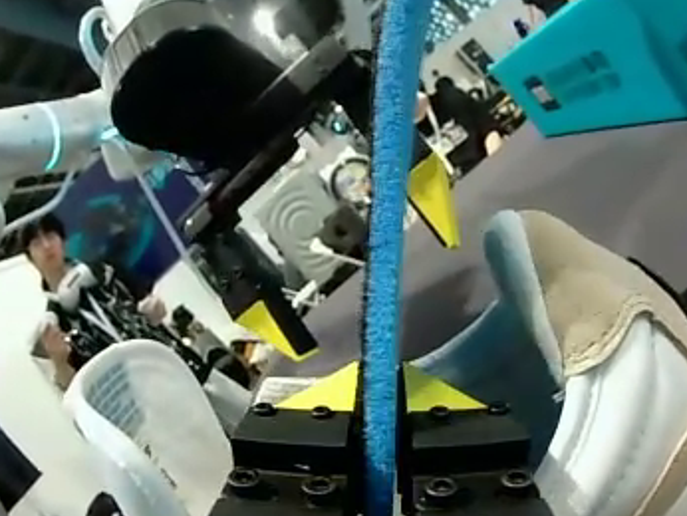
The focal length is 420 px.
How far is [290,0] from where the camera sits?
6.562 meters

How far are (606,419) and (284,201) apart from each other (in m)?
3.190

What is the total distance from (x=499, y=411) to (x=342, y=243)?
8.717ft

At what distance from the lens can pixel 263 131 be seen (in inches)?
7.70

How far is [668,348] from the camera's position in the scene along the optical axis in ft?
0.237

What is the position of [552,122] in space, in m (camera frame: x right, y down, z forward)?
(0.295, -0.189, 0.515)

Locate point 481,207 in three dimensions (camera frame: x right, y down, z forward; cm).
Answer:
(19.5, -7.0, 56.7)

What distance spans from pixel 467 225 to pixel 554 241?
1.598ft

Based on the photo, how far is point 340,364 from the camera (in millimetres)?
502

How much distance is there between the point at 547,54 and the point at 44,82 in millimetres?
6884

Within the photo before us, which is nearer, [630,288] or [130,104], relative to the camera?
[630,288]

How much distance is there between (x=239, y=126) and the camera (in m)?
0.193

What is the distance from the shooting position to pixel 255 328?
0.657ft

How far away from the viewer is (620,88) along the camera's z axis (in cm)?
31.8

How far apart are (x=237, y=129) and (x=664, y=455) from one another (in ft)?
0.685

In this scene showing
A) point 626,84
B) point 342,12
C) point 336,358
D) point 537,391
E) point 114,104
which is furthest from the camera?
point 342,12

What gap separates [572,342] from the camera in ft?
0.258

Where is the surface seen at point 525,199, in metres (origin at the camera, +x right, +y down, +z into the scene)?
(0.213, -0.066, 0.456)

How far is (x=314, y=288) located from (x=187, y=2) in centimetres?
356.9

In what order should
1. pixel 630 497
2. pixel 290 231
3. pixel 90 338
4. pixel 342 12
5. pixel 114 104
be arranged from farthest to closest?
pixel 342 12 → pixel 290 231 → pixel 90 338 → pixel 114 104 → pixel 630 497

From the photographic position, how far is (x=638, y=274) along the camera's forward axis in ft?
0.280

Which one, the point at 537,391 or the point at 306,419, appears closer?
the point at 306,419

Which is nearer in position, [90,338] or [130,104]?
[130,104]
